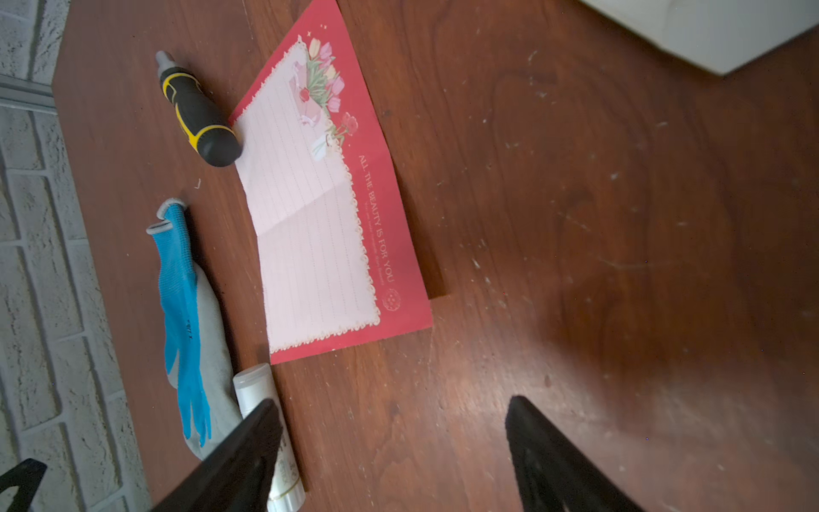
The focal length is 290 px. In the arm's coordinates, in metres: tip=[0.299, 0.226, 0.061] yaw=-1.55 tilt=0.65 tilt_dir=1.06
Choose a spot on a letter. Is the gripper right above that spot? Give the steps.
Letter: at (318, 231)
Going straight down, the gripper lands at: (448, 347)
Offset right in the image ≈ -0.083 m
Offset up in the image ≈ 0.048 m
Image right, in the arm's axes = (cos(yaw), sin(yaw)) = (cos(-1.55), sin(-1.55)) = (0.021, -1.000)
Image up, in the arm's axes = (-sin(yaw), cos(yaw)) = (1.000, 0.021)
Move = offset right * image right + offset up * image up = -0.083 * (0.021, -1.000) + 0.048 * (1.000, 0.021) = (0.046, 0.084) m
New position = tip + move = (0.299, 0.226) + (0.046, 0.084) = (0.345, 0.310) m
Distance to move = sqrt(0.046^2 + 0.084^2) = 0.096 m
Lined up (within 0.02 m)? 0.096 >= 0.02, so no
